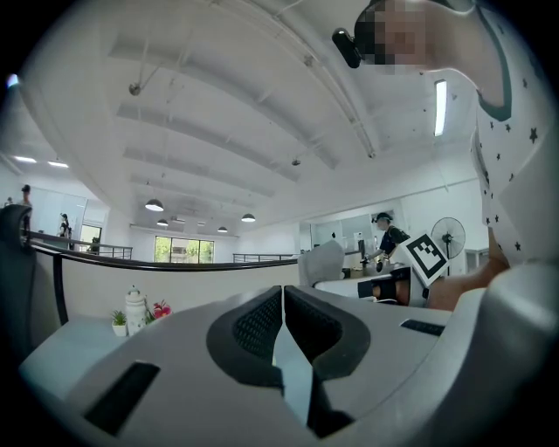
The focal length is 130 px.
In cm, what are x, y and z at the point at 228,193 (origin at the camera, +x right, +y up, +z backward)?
(-213.4, 113.4, -514.7)

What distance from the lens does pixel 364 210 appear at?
14.286ft

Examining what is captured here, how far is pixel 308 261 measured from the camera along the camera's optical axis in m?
0.192

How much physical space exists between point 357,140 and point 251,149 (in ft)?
8.641

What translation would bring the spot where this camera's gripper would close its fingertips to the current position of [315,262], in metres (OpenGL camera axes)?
(0.045, -0.009, -0.081)

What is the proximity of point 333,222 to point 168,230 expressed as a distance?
7.426 metres

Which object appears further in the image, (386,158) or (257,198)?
(257,198)

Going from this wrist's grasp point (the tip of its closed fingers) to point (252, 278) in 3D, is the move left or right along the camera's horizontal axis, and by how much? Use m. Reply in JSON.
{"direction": "left", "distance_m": 0.174}

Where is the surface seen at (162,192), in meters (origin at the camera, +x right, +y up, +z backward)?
(-4.593, 1.105, -4.046)

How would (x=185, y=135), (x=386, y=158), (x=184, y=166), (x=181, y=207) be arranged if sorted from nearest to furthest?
1. (x=185, y=135)
2. (x=386, y=158)
3. (x=184, y=166)
4. (x=181, y=207)

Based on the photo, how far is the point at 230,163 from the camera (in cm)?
367.5

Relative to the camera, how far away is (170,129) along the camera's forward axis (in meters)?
2.014

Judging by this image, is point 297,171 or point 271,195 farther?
point 271,195

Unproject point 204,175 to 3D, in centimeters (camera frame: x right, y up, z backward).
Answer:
(-243.1, 145.2, -378.7)

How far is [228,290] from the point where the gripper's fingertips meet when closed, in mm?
677

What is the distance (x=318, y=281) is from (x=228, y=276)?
618 mm

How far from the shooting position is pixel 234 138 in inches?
111.13

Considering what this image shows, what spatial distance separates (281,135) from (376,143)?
2.334 m

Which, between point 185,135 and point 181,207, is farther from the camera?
point 181,207

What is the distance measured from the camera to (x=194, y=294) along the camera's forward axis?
511 mm

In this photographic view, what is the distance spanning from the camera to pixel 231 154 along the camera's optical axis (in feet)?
10.878

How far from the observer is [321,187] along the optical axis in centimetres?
408.7

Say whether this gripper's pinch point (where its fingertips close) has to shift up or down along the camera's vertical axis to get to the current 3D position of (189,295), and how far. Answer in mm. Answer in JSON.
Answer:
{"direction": "down", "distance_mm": 296}

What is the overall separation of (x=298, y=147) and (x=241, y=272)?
11.277ft

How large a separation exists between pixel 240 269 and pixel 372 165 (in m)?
3.978

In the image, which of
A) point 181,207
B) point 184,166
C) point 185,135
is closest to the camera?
point 185,135

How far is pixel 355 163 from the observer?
3.363 meters
